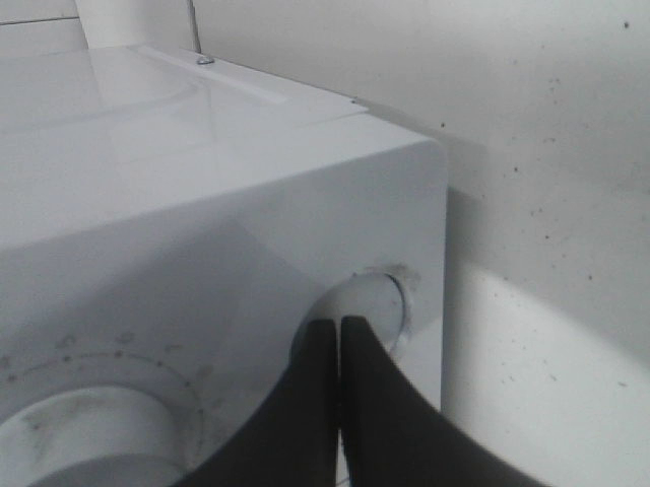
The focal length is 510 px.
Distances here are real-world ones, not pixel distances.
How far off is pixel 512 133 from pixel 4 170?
11.3 cm

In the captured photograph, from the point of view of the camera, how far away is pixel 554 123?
0.112 meters

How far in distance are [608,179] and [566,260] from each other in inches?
0.87

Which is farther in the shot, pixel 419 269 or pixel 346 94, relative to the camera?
pixel 346 94

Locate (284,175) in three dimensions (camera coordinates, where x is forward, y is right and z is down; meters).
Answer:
(0.103, -0.008, -0.010)

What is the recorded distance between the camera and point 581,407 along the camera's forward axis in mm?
121

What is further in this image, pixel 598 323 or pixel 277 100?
pixel 277 100

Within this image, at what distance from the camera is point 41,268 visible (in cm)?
8.1

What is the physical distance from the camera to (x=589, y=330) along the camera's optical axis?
0.377 feet

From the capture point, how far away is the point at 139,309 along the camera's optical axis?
0.091 metres

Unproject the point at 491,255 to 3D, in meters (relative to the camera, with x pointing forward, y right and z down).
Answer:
(0.138, 0.045, 0.008)

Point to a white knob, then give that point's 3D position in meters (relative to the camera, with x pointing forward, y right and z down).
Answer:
(385, 296), at (0.121, 0.014, 0.017)

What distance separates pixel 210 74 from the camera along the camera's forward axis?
220 millimetres

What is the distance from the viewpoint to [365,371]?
9.2 centimetres

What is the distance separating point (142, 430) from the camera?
88 millimetres

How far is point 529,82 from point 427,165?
30mm

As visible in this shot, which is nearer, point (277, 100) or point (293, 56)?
point (277, 100)

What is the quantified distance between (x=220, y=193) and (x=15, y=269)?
35 mm
